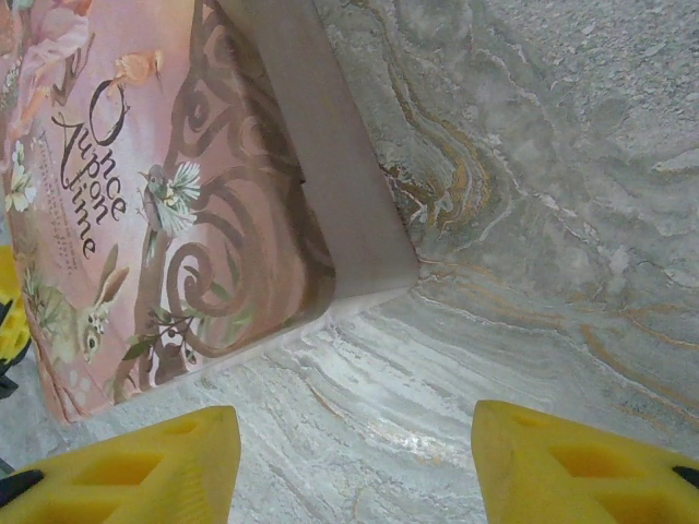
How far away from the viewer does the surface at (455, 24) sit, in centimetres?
17.9 cm.

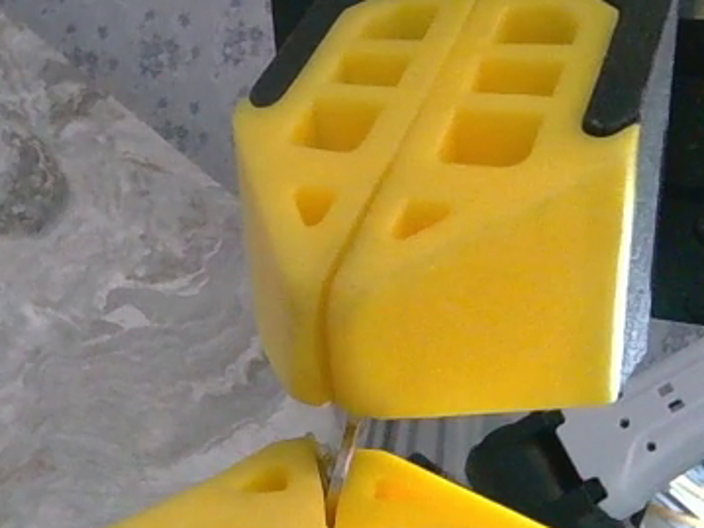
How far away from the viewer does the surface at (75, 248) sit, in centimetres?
52.7 cm.

